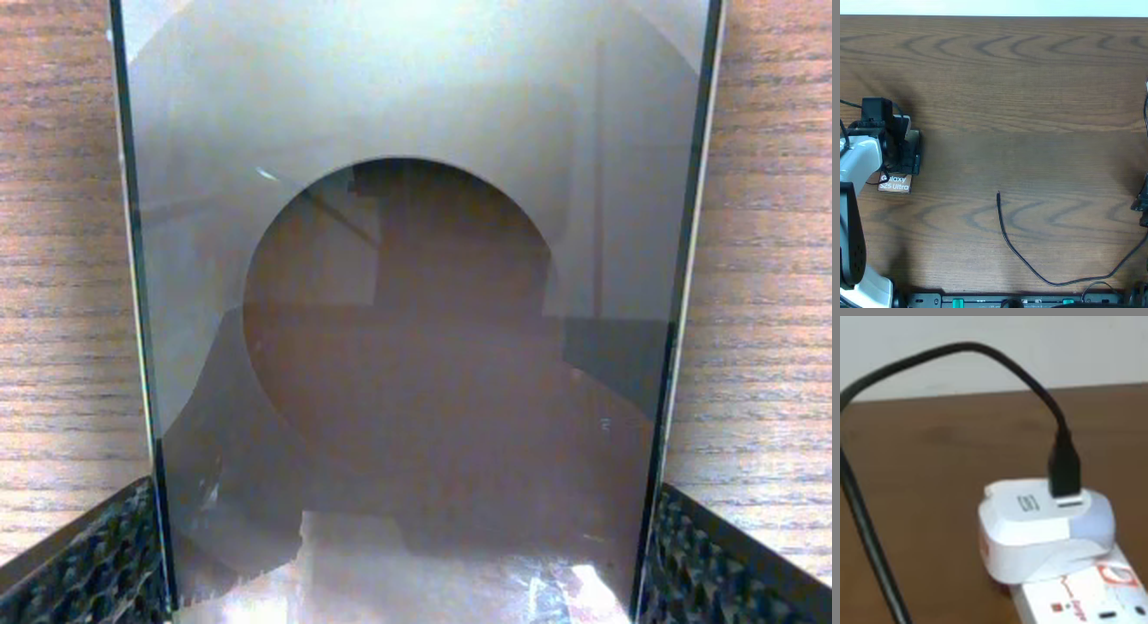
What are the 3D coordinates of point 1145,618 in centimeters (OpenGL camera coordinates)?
(7.1, -7.0, -31.8)

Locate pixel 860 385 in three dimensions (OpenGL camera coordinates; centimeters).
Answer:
(-11.3, 7.2, -60.0)

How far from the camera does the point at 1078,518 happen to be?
0.35 meters

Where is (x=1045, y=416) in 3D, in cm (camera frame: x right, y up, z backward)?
(4.5, 4.5, -59.0)

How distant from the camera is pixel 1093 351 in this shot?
2.109 ft

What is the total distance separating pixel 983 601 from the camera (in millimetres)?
375

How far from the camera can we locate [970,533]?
0.43 metres

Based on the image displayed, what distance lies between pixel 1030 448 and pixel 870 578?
189 millimetres

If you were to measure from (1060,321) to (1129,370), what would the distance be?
3.48 inches

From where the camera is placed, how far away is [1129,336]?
64.3cm

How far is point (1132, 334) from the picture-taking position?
64.4 centimetres

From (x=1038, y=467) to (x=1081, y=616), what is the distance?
202 millimetres

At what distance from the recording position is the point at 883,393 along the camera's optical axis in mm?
626

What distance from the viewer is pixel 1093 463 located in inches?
20.34

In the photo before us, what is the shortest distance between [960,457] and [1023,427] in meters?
0.07

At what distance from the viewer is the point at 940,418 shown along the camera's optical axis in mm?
589

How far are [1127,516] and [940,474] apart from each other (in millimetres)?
140
